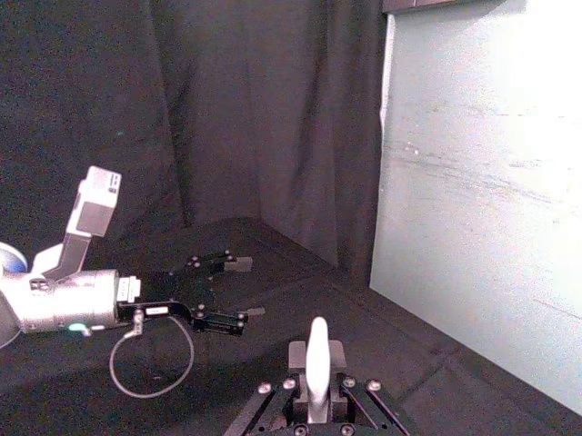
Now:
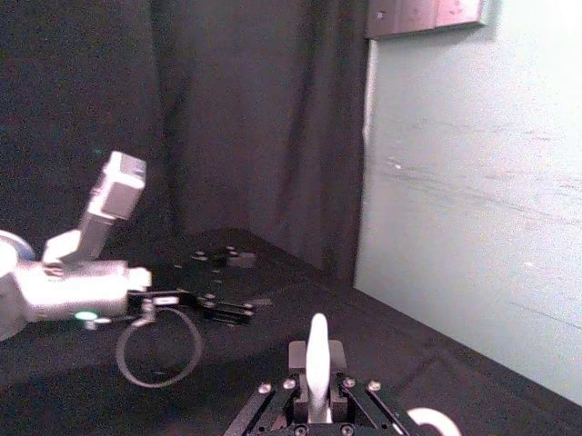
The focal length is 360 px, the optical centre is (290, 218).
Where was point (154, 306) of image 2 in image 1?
[143, 317]
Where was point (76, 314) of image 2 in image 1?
[66, 326]
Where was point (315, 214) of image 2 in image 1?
[329, 202]
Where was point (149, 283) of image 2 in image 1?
[138, 294]
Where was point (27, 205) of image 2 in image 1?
[40, 200]
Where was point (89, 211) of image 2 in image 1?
[67, 230]
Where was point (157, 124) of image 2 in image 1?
[163, 115]
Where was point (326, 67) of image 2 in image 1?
[338, 47]
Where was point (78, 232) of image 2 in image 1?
[61, 248]
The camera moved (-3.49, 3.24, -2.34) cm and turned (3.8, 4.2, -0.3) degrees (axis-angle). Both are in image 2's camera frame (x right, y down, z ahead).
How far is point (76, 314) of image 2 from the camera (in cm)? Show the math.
In image 1: (66, 326)
Lens distortion: small
Corrected for the turn = (66, 326) rotated by (-3.8, -4.2, 0.3) degrees = (21, 358)
Shift in x = 21 − 76 = -55 px
Pixels from centre = 21 − 290 = -269 px
Depth = (focal length × move right − pixels from centre × move ahead) ÷ shift = (360 × (-3.49) − (-269) × (-2.34)) ÷ (-55) = (-1256.4 − 629.46) ÷ (-55) = -1885.86 ÷ (-55) = 34.3 cm
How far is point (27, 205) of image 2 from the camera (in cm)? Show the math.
In image 1: (40, 200)
Lens distortion: small
Corrected for the turn = (40, 200) rotated by (-3.8, -4.2, 0.3) degrees = (-1, 222)
Shift in x = -1 − 27 = -28 px
Pixels from centre = -1 − 290 = -291 px
Depth = (focal length × move right − pixels from centre × move ahead) ÷ shift = (360 × (-3.49) − (-291) × (-2.34)) ÷ (-28) = (-1256.4 − 680.94) ÷ (-28) = -1937.34 ÷ (-28) = 69.2 cm
